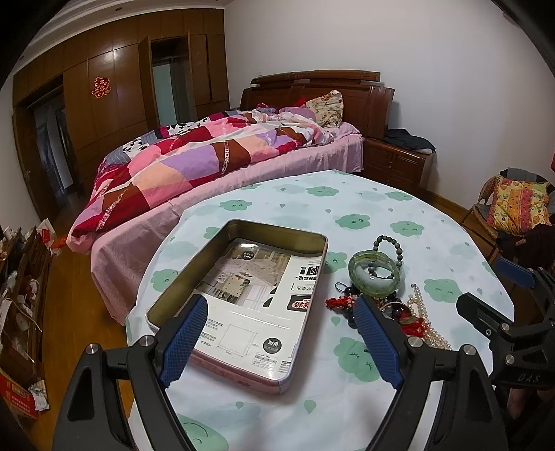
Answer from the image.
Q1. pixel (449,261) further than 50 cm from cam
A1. No.

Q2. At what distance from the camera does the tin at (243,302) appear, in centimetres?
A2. I'd estimate 24.6 cm.

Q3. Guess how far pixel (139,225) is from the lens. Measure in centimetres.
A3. The camera is 68.7 cm from pixel (139,225).

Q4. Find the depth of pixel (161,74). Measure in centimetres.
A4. About 246.1 cm from the camera.

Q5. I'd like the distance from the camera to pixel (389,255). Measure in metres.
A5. Depth: 0.299 m.

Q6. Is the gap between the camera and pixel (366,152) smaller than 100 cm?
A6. No.

